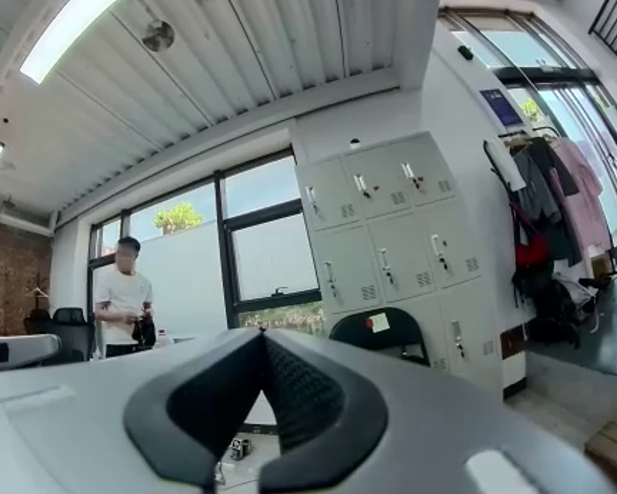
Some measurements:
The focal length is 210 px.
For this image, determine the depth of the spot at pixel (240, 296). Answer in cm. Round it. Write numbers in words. One hundred ninety-eight centimetres.
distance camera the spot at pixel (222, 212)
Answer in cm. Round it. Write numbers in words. Two hundred eleven centimetres.
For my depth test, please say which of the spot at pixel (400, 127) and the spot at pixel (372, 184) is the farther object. The spot at pixel (400, 127).
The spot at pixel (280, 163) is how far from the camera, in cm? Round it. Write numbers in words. Two hundred twenty centimetres.
